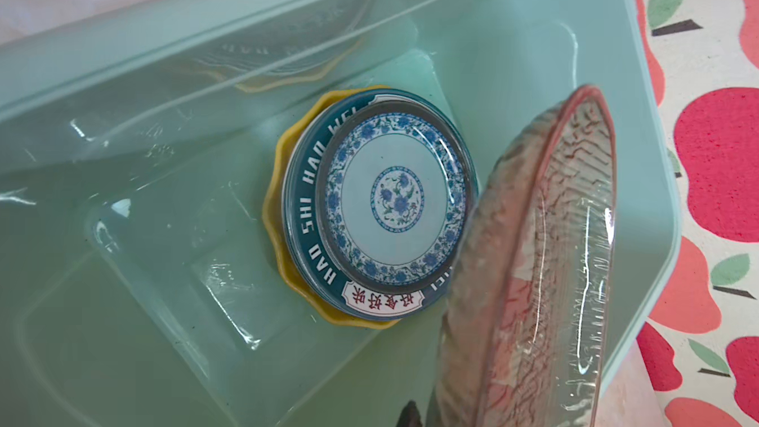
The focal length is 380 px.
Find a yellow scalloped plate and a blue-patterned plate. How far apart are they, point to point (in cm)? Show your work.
Yellow scalloped plate: at (286, 145), depth ≈ 28.2 cm
Blue-patterned plate: at (380, 180), depth ≈ 32.0 cm
Offset in the image plane ≈ 6.8 cm
Depth offset = 32.0 − 28.2 = 3.8 cm
Total distance = √(offset in the image plane² + depth offset²) = √(6.8² + 3.8²) = 7.8 cm
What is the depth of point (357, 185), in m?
0.307
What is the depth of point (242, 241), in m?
0.290
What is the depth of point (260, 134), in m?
0.298
